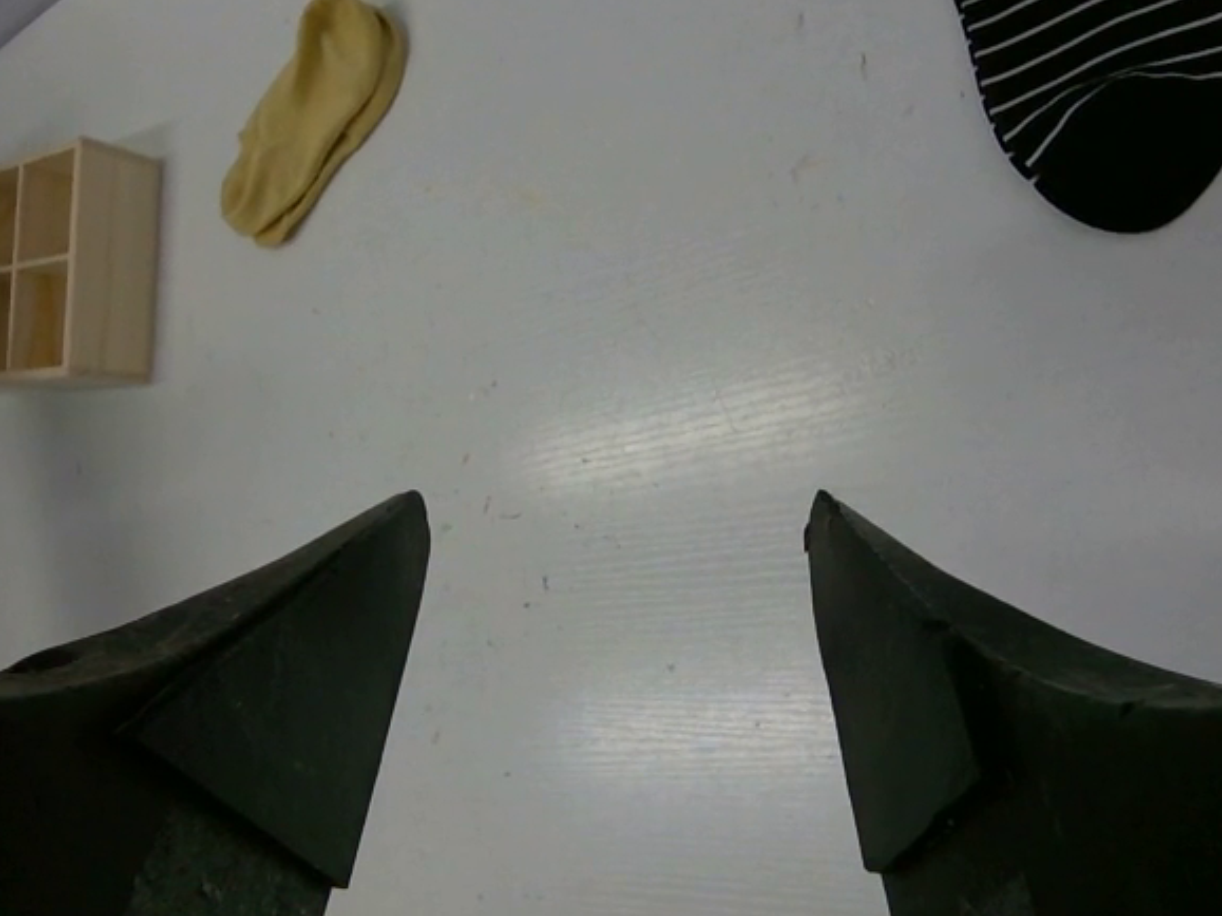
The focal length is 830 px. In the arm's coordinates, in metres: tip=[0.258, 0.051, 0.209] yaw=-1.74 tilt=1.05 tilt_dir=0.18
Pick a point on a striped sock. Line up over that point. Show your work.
Striped sock: at (1106, 26)
Going straight down, the gripper lands at: (899, 496)
Offset right in the picture ≈ 0.078 m
Offset up in the picture ≈ 0.166 m
Picture right, in the arm's axes = (cos(yaw), sin(yaw)) = (cos(-1.74), sin(-1.74)) = (-0.168, -0.986)
Picture up, in the arm's axes = (-sin(yaw), cos(yaw)) = (0.986, -0.168)
Move = offset right * picture right + offset up * picture up = 0.078 * (-0.168, -0.986) + 0.166 * (0.986, -0.168) = (0.151, -0.105) m
New position = tip + move = (0.258, 0.051) + (0.151, -0.105) = (0.409, -0.054) m
Length of the move = sqrt(0.151^2 + (-0.105)^2) = 0.184 m
Already lined up (within 0.02 m)? 0.184 >= 0.02, so no
